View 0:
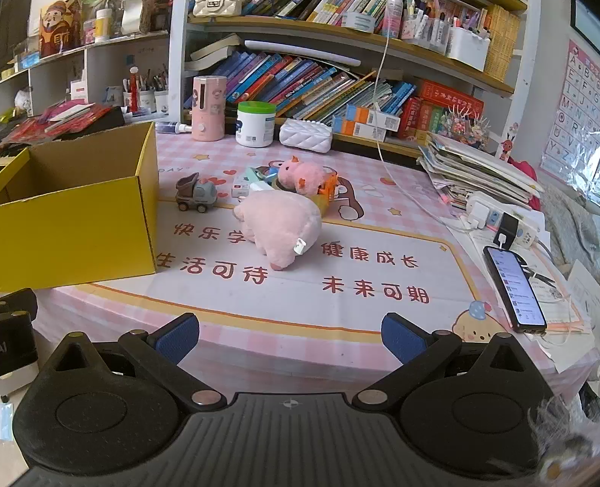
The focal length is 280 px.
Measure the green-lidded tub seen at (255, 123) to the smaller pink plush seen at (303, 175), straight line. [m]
It's about 0.293 metres.

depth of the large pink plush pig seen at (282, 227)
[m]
0.290 metres from the camera.

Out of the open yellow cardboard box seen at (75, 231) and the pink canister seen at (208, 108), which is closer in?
Going with the open yellow cardboard box.

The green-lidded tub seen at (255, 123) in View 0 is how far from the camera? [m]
0.592 metres, roughly.

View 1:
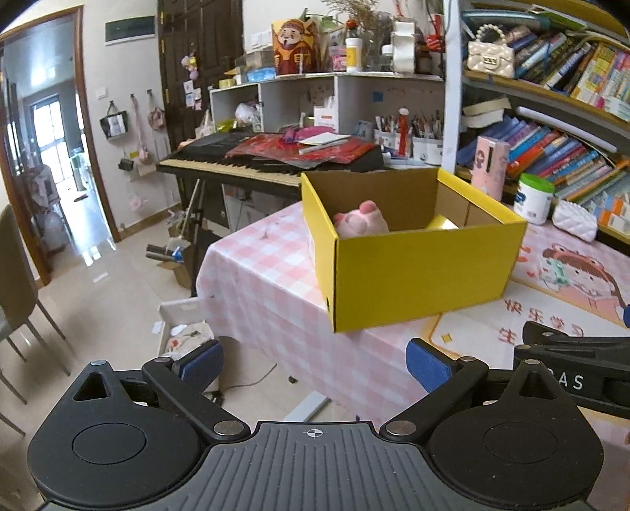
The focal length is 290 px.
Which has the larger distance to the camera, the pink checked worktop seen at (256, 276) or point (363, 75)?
Probably point (363, 75).

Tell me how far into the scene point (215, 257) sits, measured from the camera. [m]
Its depth is about 0.473 metres.

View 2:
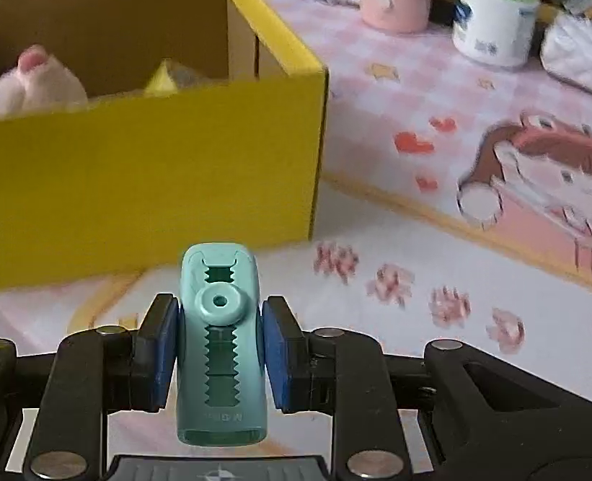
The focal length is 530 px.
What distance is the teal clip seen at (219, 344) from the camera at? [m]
Estimated at 0.133 metres.

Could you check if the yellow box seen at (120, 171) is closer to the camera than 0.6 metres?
Yes.

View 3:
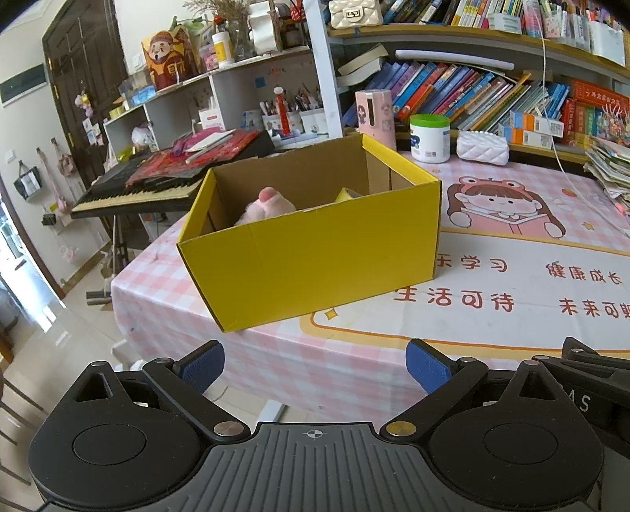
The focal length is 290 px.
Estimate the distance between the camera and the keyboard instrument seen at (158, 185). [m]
0.697 metres or so.

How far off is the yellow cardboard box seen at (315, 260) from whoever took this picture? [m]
Close to 0.264 metres.

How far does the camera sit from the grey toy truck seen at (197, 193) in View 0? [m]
Roughly 0.374 metres from the viewpoint.

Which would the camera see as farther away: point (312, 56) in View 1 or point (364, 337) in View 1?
That would be point (312, 56) in View 1.

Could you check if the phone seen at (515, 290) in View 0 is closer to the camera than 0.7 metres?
Yes.

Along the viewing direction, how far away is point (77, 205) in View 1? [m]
Roughly 2.398 metres from the viewpoint.

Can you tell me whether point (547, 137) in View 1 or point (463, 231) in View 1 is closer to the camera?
Point (463, 231) in View 1 is the nearer one.

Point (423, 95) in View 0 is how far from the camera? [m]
Approximately 0.680 metres.

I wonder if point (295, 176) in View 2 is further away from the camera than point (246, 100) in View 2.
Yes.

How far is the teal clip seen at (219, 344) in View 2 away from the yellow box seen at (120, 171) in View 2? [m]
I'd say 0.150 metres.

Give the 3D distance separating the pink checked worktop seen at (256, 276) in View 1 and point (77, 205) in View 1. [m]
approx 3.326 metres

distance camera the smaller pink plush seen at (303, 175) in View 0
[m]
Its depth is about 0.381 metres.

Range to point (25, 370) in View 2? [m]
Maybe 0.083 metres.

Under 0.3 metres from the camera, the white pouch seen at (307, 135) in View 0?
No.

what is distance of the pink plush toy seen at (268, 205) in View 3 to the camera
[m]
The depth is 0.342 metres.

